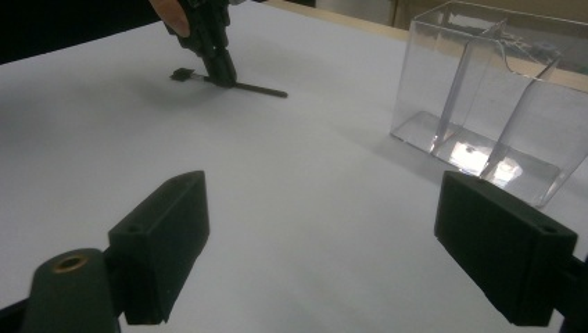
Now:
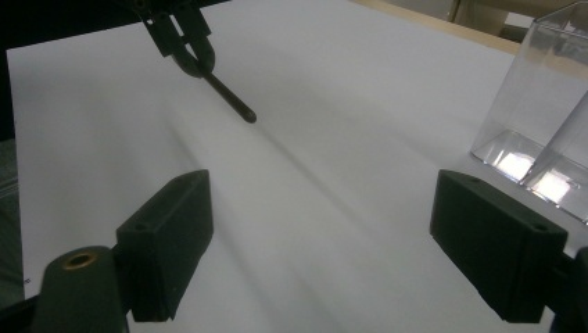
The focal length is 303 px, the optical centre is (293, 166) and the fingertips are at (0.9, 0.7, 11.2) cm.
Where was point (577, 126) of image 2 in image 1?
[462, 99]
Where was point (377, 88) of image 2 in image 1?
[314, 86]
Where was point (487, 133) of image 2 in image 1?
[401, 115]
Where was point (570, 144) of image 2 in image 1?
[467, 117]
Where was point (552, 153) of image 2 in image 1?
[451, 125]
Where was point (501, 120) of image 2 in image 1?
[409, 101]
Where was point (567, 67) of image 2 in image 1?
[447, 47]
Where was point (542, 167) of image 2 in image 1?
[446, 138]
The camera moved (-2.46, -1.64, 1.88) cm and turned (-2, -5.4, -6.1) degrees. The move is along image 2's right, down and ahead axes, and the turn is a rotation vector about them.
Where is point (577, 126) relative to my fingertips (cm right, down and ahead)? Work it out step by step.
Same point in image 1: (462, 99)
Lens distortion: small
Corrected for the turn = (462, 99) rotated by (2, 5.4, 6.1) degrees = (510, 105)
Disparity in x = 510 − 577 = -67 px
Pixels from centre = 510 − 293 = 217 px
Depth = (focal length × move right − pixels from centre × move ahead) ÷ disparity = (303 × (-2.46) − 217 × 1.88) ÷ (-67) = (-745.38 − 407.96) ÷ (-67) = -1153.34 ÷ (-67) = 17.2 cm
Right of the camera ≈ 16.3 cm
Down from the camera ≈ -2.3 cm
From the fingertips = (right, down, depth) − fingertips = (16.3, -2.3, 17.2) − (0.9, 0.7, 11.2) = (15.4, -3.0, 6.0) cm
Would the fingertips close on that exact spot? no
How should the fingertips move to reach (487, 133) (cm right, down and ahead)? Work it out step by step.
Same point in image 1: (401, 115)
Lens distortion: small
Corrected for the turn = (401, 115) rotated by (2, 5.4, 6.1) degrees = (441, 116)
Disparity in x = 441 − 487 = -46 px
Pixels from centre = 441 − 293 = 148 px
Depth = (focal length × move right − pixels from centre × move ahead) ÷ disparity = (303 × (-2.46) − 148 × 1.88) ÷ (-46) = (-745.38 − 278.24) ÷ (-46) = -1023.62 ÷ (-46) = 22.3 cm
Right of the camera ≈ 14.5 cm
Down from the camera ≈ -2.4 cm
From the fingertips = (right, down, depth) − fingertips = (14.5, -2.4, 22.3) − (0.9, 0.7, 11.2) = (13.6, -3.1, 11.1) cm
Would the fingertips close on that exact spot? no
